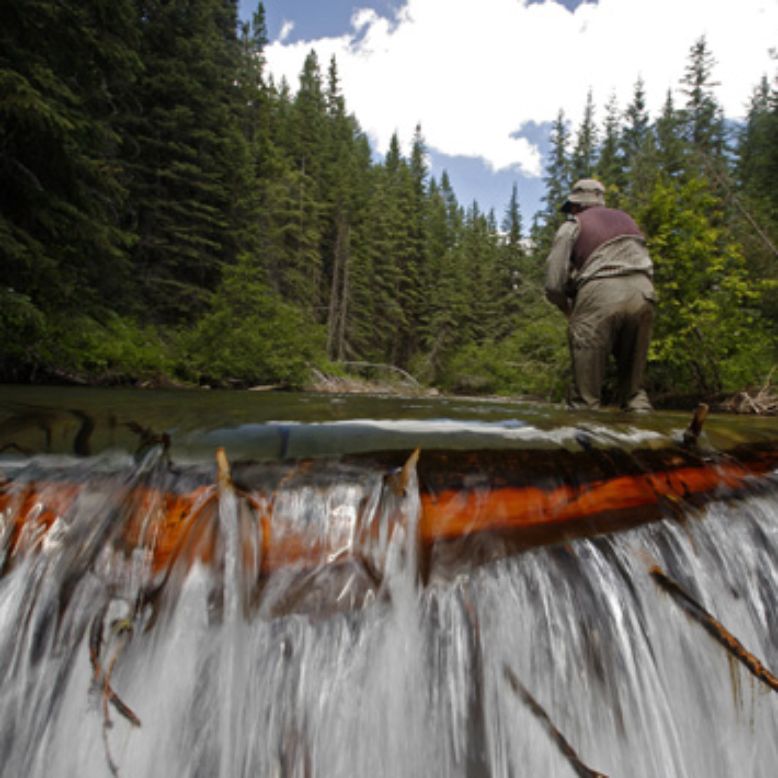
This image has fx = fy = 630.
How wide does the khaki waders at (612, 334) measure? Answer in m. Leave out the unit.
0.56
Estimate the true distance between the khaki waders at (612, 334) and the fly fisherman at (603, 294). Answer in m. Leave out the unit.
0.29
